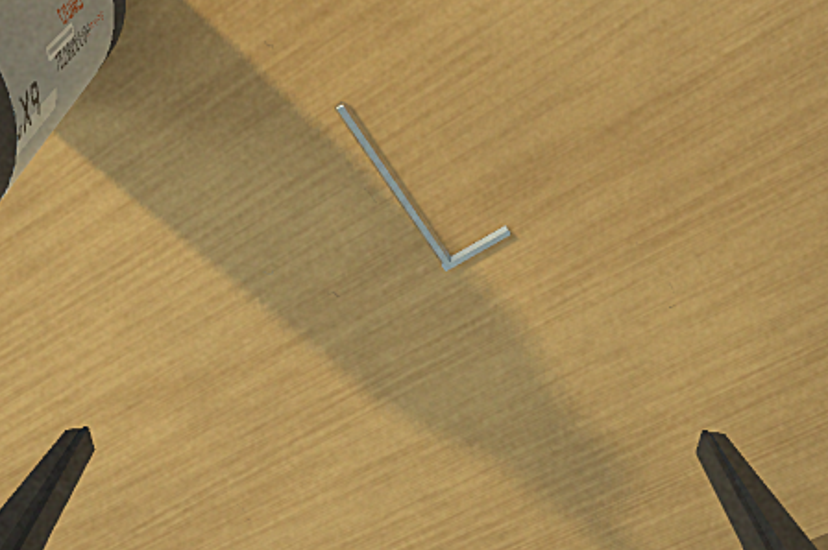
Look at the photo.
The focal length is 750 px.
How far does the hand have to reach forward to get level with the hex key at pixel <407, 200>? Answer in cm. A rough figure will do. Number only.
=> 12
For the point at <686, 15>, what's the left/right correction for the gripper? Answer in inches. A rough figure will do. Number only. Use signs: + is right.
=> 3
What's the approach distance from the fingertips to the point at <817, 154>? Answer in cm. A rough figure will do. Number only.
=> 13
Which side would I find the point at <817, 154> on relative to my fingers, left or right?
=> right
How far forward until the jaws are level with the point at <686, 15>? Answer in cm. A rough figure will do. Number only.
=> 13
